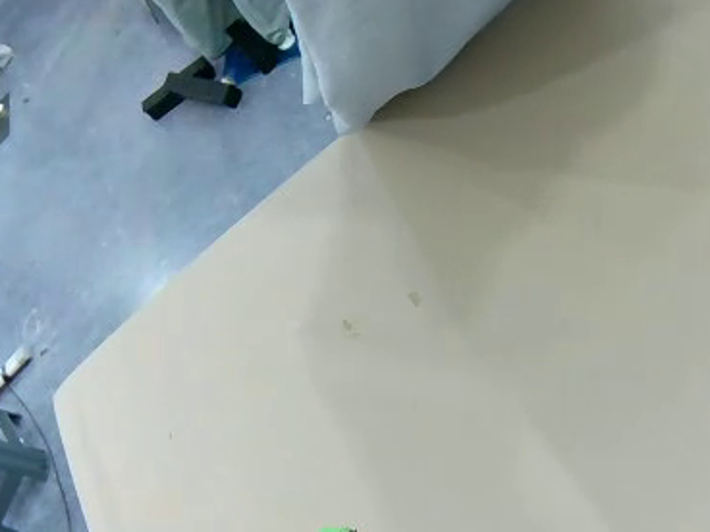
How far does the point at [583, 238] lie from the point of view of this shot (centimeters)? 47.1 cm
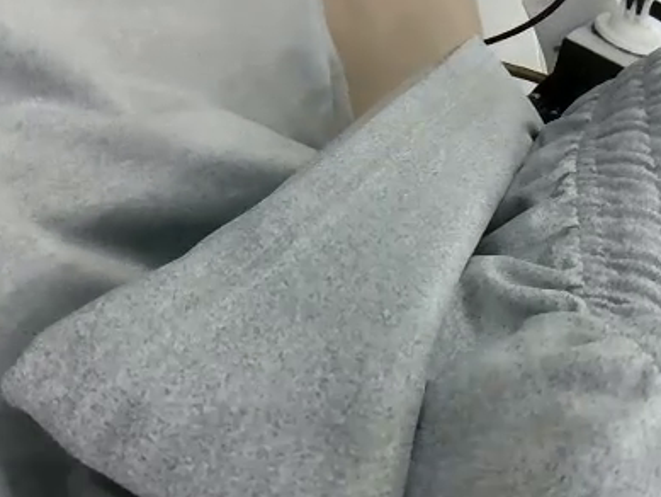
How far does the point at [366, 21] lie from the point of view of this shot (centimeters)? 38.8 cm
